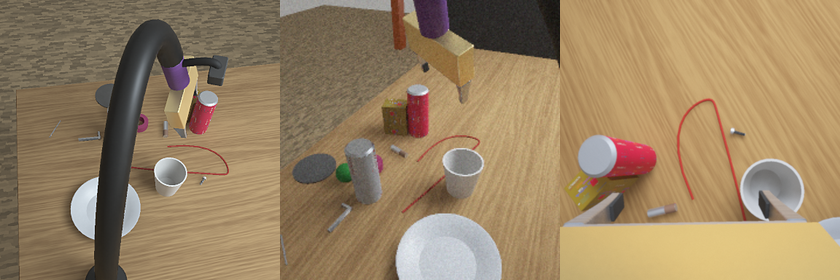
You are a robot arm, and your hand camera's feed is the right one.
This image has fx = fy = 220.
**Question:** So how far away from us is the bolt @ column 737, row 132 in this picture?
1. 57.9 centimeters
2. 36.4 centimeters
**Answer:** 2. 36.4 centimeters

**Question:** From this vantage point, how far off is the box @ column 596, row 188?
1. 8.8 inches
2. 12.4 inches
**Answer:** 2. 12.4 inches

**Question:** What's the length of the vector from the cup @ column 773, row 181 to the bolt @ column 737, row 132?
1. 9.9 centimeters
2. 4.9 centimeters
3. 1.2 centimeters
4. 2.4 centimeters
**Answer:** 1. 9.9 centimeters

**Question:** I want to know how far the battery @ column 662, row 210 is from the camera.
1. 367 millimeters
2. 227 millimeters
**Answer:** 1. 367 millimeters

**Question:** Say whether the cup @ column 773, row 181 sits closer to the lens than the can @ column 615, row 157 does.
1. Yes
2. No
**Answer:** 2. No

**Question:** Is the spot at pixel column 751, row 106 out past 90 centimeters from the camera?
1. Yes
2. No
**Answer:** 2. No

